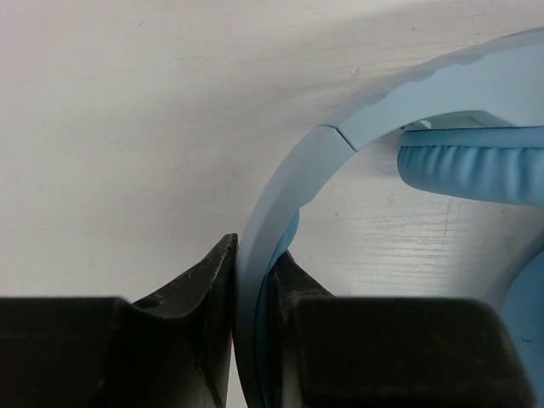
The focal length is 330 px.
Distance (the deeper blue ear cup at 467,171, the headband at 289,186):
6.2 centimeters
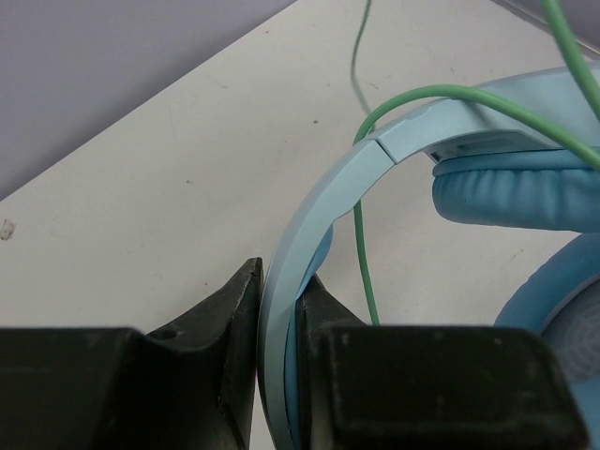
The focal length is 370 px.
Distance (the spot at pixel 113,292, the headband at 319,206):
45.3 centimeters
